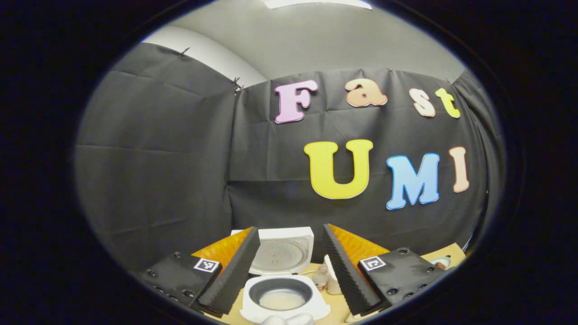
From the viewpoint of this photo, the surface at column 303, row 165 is 30.1 inches away.
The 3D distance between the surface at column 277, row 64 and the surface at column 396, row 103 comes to 91.8 inches.
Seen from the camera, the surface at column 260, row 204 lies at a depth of 32.1 inches.
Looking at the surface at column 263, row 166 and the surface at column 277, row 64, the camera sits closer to the surface at column 263, row 166.
